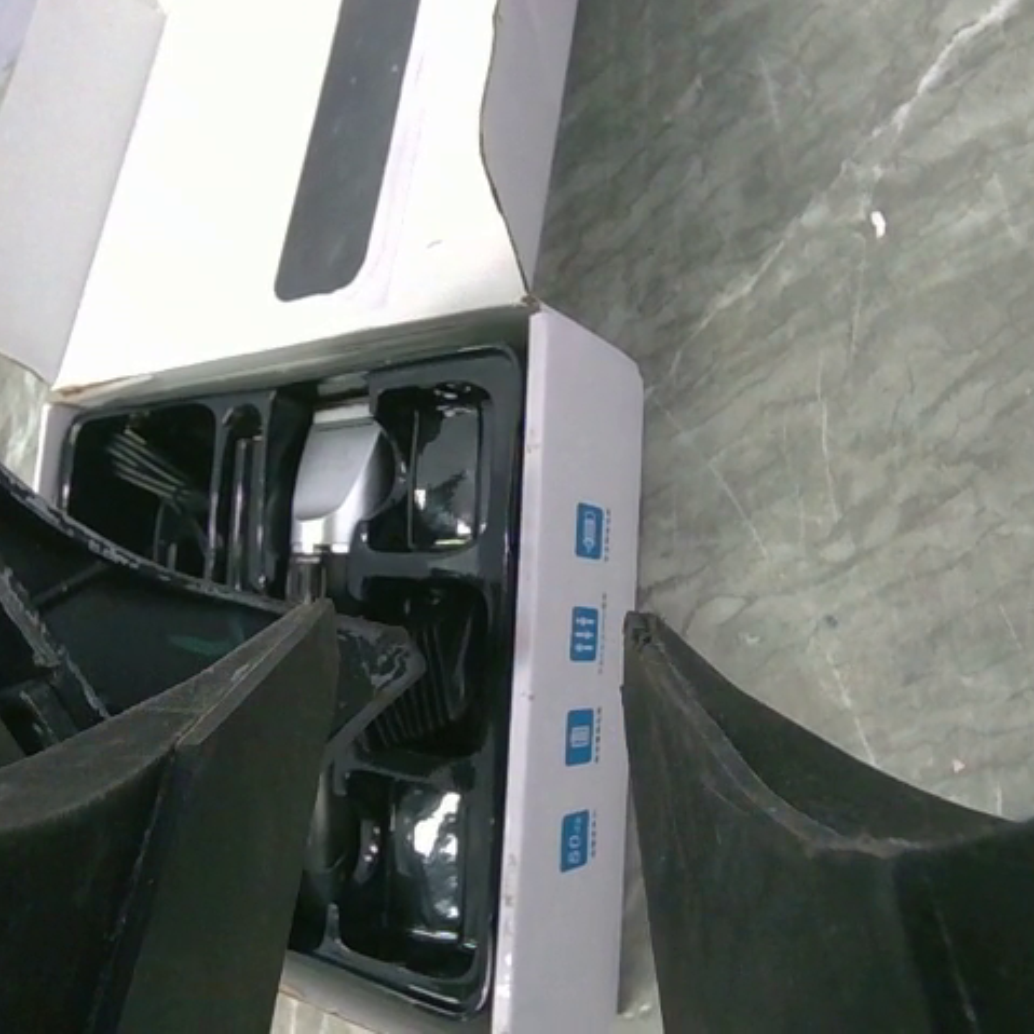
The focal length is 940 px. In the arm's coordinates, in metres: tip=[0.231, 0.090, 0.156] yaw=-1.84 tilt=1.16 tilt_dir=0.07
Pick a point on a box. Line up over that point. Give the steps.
Box: pixel (253, 208)
Spot straight below the gripper: (809, 650)
Offset right in the image ≈ -0.189 m
Offset up in the image ≈ 0.171 m
Image right, in the arm's axes = (cos(yaw), sin(yaw)) = (cos(-1.84), sin(-1.84)) = (-0.266, -0.964)
Image up, in the arm's axes = (-sin(yaw), cos(yaw)) = (0.964, -0.266)
Move = offset right * image right + offset up * image up = -0.189 * (-0.266, -0.964) + 0.171 * (0.964, -0.266) = (0.215, 0.137) m
Target = tip + move = (0.231, 0.090) + (0.215, 0.137) = (0.446, 0.227) m
Length of the move = sqrt(0.215^2 + 0.137^2) = 0.255 m
Lined up to begin with (within 0.02 m)? 0.255 >= 0.02, so no
